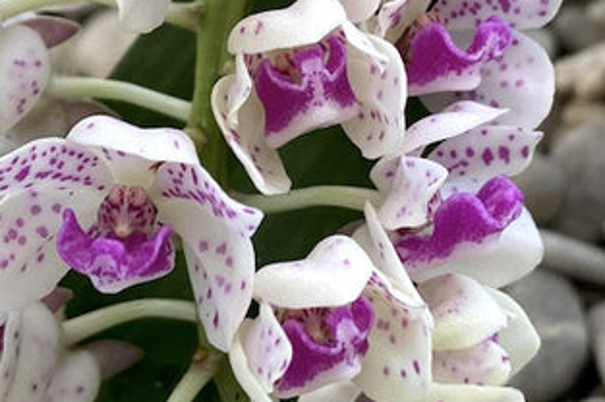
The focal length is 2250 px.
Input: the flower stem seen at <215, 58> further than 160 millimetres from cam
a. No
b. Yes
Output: b
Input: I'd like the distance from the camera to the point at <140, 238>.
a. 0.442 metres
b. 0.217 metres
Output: b
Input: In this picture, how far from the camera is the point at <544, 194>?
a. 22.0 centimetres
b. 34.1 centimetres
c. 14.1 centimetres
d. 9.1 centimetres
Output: b
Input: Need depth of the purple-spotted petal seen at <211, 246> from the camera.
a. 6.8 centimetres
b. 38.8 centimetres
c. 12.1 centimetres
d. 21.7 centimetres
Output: d
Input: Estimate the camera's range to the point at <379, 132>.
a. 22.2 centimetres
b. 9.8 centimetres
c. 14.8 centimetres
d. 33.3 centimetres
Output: a
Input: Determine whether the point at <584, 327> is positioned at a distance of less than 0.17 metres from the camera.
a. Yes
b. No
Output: b
